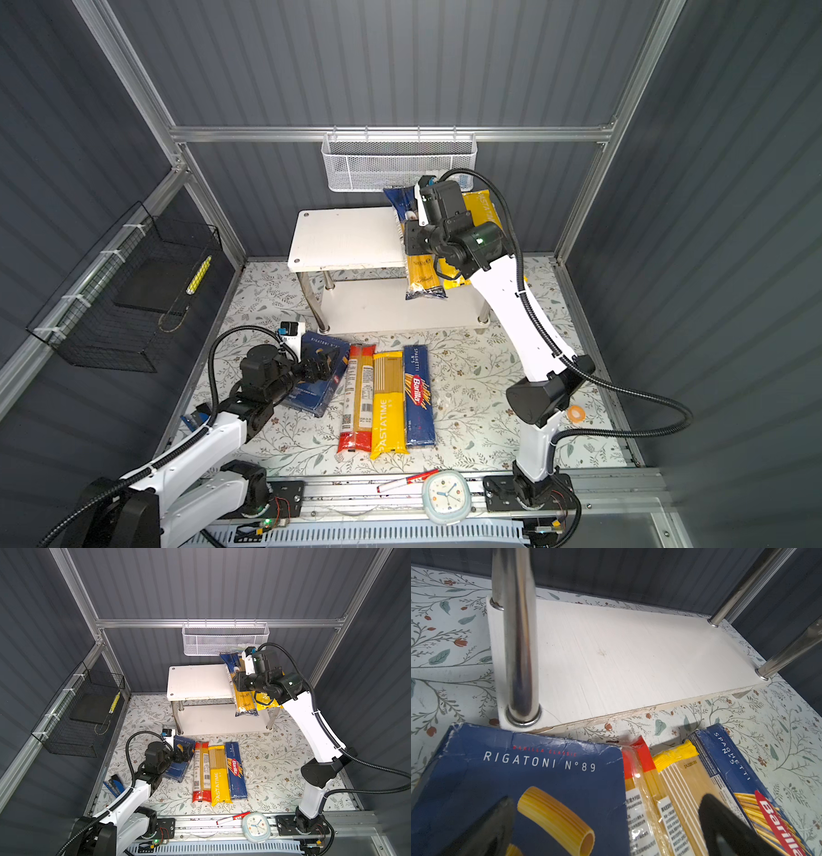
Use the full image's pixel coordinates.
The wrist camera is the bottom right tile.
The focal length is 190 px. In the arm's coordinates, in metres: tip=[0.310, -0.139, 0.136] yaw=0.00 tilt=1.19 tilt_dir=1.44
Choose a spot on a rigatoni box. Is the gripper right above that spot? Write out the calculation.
Rigatoni box: at (512, 771)
Spot straight below the gripper: (580, 826)
Offset right in the image ≈ -0.055 m
Offset up in the image ≈ 0.031 m
Image right, in the arm's axes = (cos(yaw), sin(yaw)) = (cos(0.00), sin(0.00)) = (1.000, 0.000)
Image up, in the arm's axes = (-sin(yaw), cos(yaw)) = (0.000, 1.000)
Move = offset right · image right + offset up · image up = -0.055 · (1.000, 0.000) + 0.031 · (0.000, 1.000) = (-0.055, 0.031) m
New position = tip + move = (0.310, -0.139) + (-0.055, 0.031) = (0.255, -0.108) m
Distance to move = √((-0.055)² + 0.031²) = 0.063 m
Lined up (within 0.02 m)? 0.063 ≥ 0.02, so no
